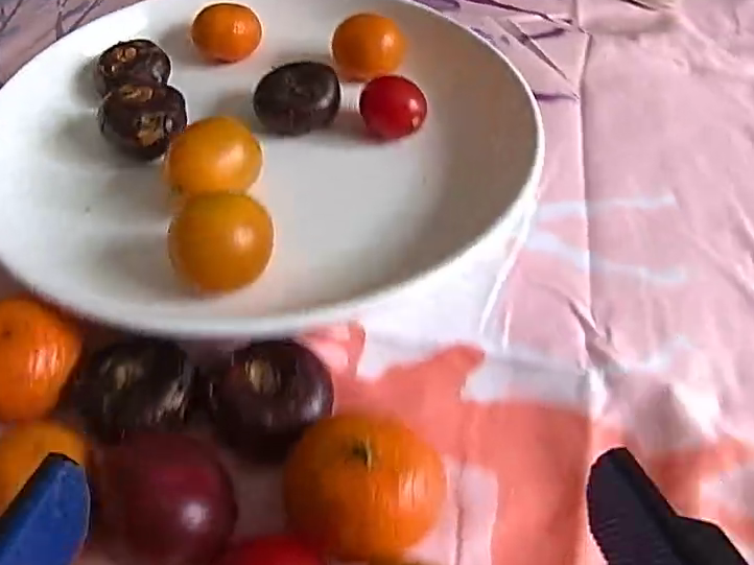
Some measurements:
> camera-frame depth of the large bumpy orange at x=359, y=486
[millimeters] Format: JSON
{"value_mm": 154}
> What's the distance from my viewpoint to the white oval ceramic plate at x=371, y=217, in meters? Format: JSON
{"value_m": 0.259}
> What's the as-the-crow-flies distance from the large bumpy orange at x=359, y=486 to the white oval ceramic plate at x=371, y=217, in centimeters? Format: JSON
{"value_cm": 13.0}
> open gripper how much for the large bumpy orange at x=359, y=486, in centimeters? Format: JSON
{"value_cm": 4.3}
